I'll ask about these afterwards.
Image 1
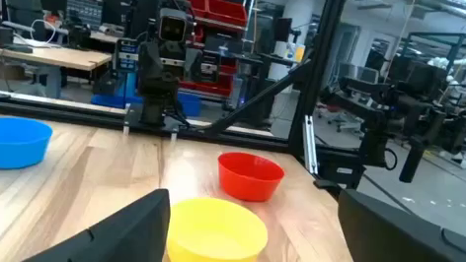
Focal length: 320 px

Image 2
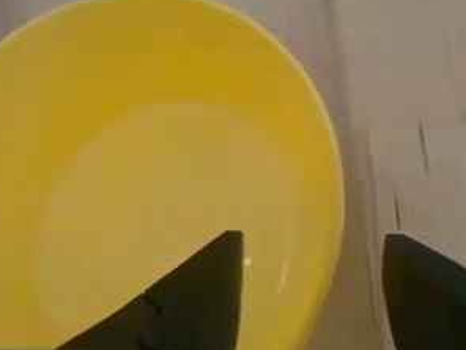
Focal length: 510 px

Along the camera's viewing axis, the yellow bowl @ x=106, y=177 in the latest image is 17 cm out.
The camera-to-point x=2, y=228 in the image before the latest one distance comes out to 34 cm.
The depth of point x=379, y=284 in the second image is 15 cm.
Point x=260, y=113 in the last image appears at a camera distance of 15 cm.
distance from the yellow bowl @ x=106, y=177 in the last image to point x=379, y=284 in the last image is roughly 9 cm
